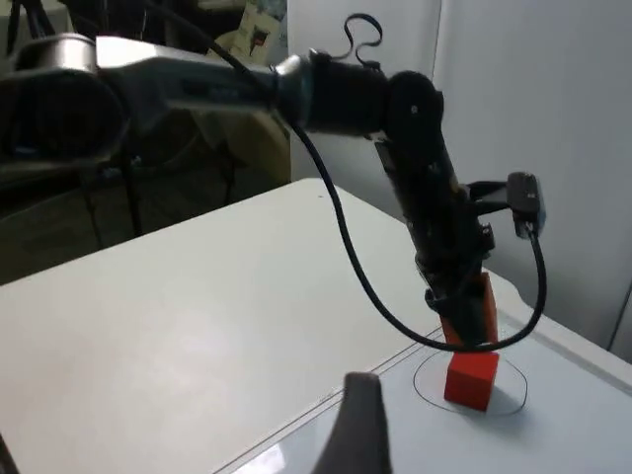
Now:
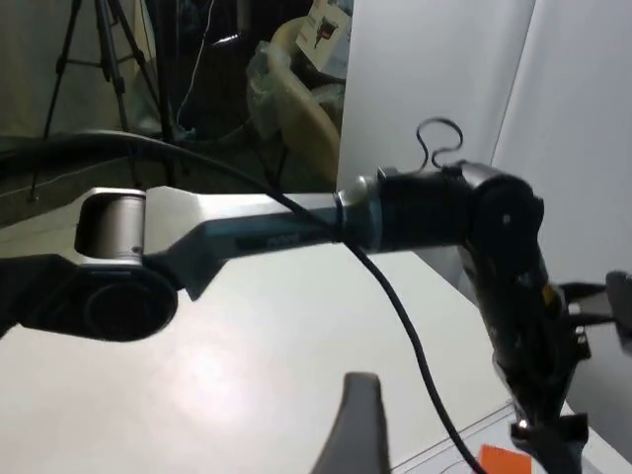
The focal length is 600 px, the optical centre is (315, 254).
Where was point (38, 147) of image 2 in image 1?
out of view
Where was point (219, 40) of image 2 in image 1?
hidden
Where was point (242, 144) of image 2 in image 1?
[189, 165]
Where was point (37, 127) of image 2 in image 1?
out of view
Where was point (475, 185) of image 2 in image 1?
moved
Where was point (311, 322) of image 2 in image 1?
[289, 265]
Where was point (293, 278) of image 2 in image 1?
[266, 234]
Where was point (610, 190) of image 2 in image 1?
[532, 101]
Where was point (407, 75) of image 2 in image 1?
[342, 42]
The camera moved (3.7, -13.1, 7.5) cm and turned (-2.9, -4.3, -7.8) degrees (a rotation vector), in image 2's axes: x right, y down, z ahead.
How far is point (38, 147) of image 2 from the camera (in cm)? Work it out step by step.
Match in image 1: out of view, so can't triangulate
Depth: about 255.6 cm
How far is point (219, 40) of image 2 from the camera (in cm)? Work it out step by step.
Match in image 1: hidden, so can't triangulate
Depth: about 280.9 cm
